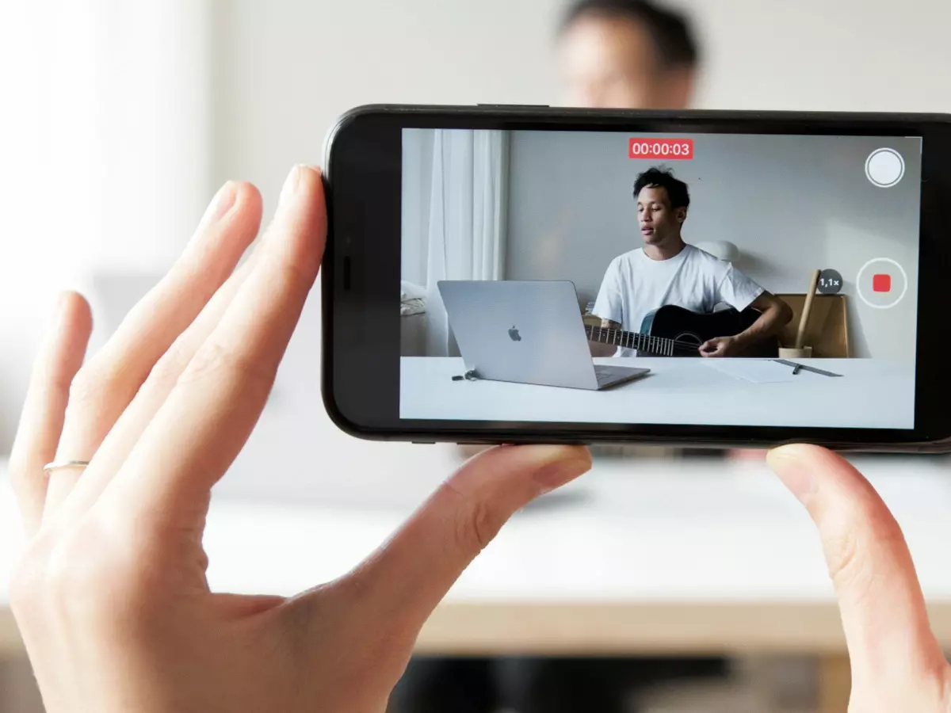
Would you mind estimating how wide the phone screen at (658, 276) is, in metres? approximately 0.062 metres
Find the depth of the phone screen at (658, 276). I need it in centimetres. approximately 20.7 centimetres
